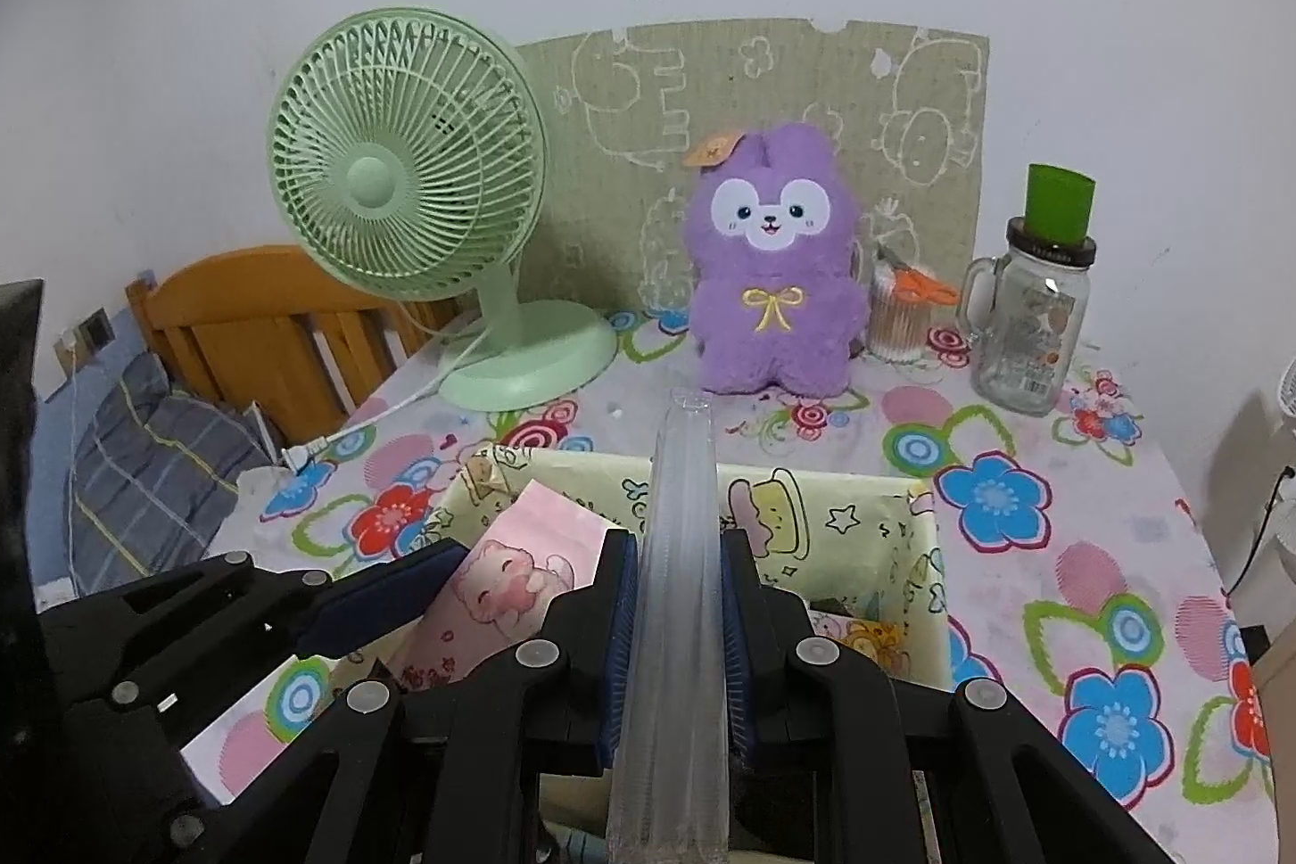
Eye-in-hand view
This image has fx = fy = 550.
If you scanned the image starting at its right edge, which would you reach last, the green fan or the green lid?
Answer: the green fan
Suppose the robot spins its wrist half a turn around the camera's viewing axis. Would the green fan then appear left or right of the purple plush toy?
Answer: right
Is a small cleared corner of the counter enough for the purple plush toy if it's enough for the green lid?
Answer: no
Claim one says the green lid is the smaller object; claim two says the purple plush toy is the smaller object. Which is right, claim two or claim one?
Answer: claim one
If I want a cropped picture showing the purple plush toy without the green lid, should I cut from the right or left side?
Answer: right
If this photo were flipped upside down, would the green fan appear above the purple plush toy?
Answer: no
